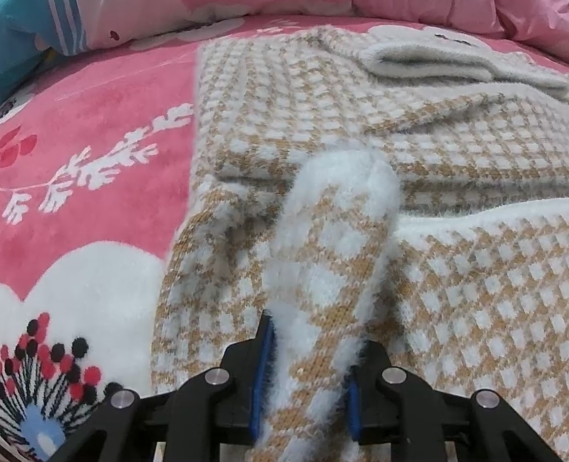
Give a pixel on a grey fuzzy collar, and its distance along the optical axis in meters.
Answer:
(444, 63), 0.183 meters

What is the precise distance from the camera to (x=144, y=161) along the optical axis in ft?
0.638

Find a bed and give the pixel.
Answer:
[64, 133]

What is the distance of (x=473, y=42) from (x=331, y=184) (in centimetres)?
44.8

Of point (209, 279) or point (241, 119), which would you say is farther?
point (241, 119)

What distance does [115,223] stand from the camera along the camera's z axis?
0.162m

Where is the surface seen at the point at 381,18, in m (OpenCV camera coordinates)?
(0.145, -0.334, 0.388)

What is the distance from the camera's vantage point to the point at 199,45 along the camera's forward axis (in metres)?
0.353

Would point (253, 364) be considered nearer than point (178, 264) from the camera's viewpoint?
Yes

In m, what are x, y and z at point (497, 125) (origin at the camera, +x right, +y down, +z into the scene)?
(0.120, -0.062, 0.140)

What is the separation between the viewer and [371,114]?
6.11 inches

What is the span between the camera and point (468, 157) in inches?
5.21

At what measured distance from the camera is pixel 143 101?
244 millimetres

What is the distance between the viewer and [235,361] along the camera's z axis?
0.271 feet

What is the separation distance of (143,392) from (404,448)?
4.16 inches

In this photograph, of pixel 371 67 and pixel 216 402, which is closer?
pixel 216 402

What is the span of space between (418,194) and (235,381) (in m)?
0.110

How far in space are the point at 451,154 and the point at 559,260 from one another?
0.247ft

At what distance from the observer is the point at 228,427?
62 millimetres
